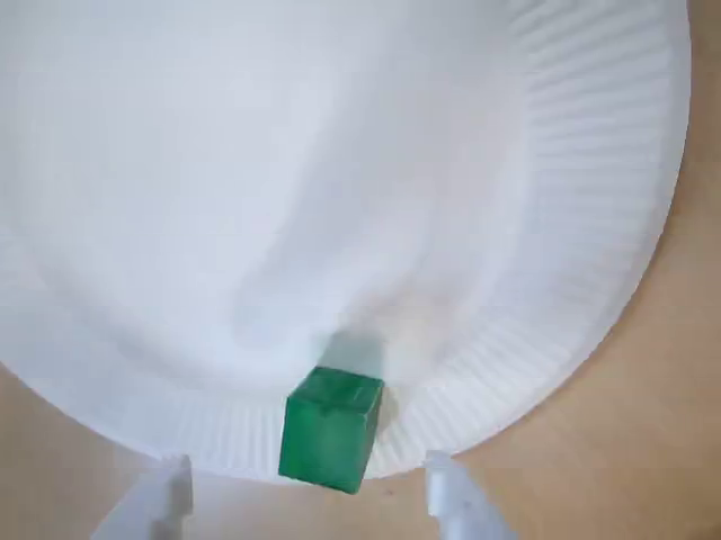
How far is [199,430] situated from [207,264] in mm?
66

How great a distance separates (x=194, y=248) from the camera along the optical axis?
4.47 inches

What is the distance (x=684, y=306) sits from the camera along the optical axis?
0.108 meters

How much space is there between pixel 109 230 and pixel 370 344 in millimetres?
85

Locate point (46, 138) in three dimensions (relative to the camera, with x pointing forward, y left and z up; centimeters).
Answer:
(10.3, 7.5, 4.1)

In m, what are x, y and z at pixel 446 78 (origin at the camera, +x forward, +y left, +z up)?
(0.088, -0.026, 0.049)

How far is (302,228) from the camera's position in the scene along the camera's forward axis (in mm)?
108

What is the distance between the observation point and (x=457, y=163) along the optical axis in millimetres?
96

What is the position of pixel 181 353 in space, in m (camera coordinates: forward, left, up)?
(0.132, 0.050, -0.020)

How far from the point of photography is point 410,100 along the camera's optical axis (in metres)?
0.091

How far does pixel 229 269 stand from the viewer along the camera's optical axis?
11.6cm

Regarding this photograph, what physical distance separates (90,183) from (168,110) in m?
0.031

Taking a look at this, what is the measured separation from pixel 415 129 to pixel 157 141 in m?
0.065

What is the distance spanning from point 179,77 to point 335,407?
0.090 m

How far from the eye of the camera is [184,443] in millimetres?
144

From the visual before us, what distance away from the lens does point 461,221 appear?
0.103 meters

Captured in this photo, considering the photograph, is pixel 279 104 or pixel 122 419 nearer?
pixel 279 104

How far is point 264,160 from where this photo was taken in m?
0.100

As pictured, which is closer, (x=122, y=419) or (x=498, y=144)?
(x=498, y=144)

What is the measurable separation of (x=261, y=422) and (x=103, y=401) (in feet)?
0.186
